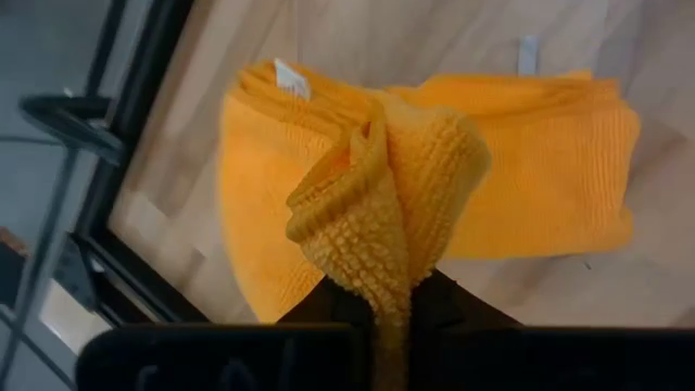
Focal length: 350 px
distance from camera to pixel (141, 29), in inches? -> About 10.1 inches.
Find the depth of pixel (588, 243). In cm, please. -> 17.7 centimeters, roughly.
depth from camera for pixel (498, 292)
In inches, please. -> I'd say 9.1 inches.
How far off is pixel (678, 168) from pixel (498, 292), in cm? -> ~11.9 centimeters
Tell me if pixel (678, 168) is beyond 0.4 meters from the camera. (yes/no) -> no
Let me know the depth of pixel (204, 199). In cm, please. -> It's 29.1 centimeters away.
